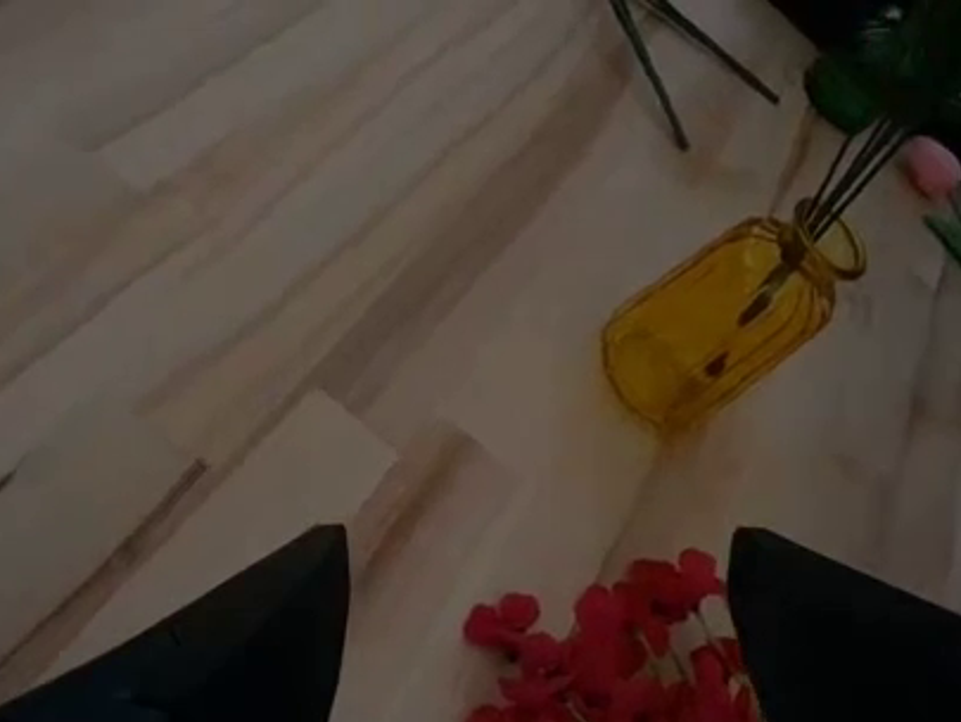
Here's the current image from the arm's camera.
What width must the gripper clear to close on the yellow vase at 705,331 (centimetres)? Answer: 5.5
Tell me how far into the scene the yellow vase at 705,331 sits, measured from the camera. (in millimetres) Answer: 319
